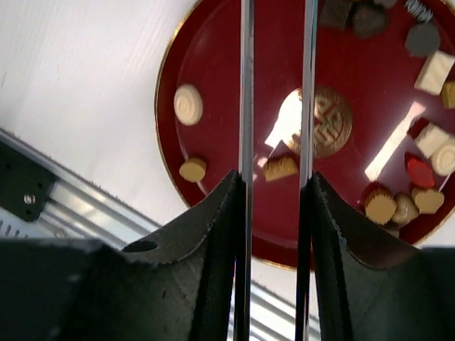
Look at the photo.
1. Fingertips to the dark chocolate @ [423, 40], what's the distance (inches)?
It measures 8.7 inches.
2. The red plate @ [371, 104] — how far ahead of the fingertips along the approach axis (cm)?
Roughly 15.6 centimetres.
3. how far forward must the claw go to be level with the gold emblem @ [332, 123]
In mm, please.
Around 148 millimetres forward.
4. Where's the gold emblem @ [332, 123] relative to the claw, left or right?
That's right.
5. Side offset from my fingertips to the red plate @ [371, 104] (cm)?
Probably 8.6 centimetres right.
